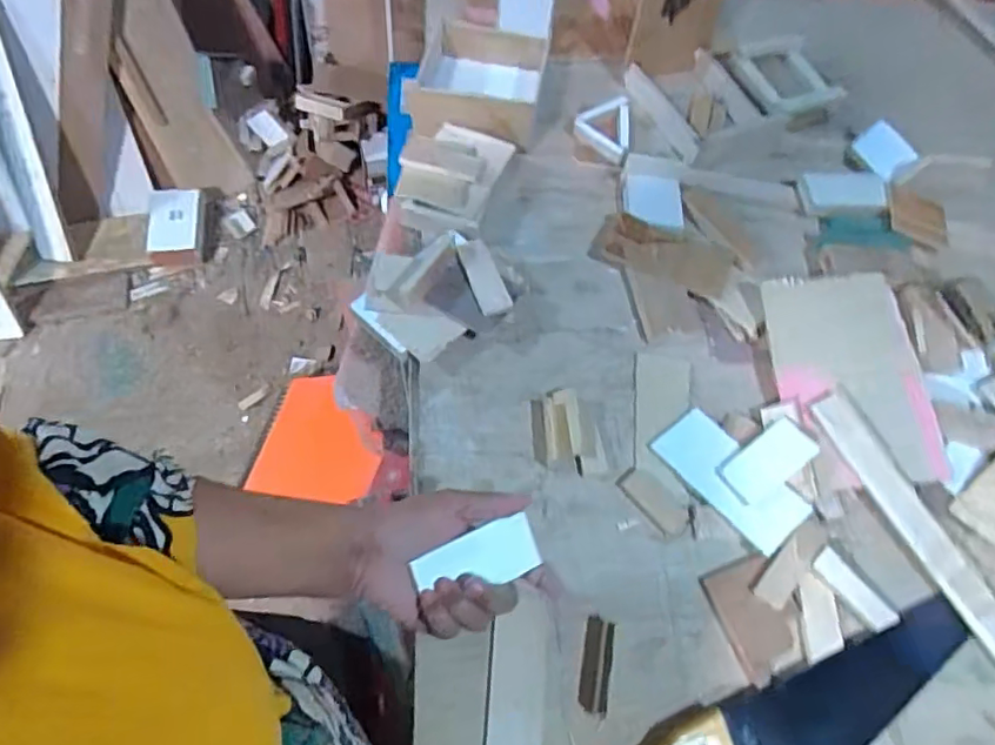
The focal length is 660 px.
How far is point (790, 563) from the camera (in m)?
0.558
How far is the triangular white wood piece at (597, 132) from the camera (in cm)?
79.8
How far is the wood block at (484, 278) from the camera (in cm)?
66.2
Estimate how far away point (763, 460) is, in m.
0.593
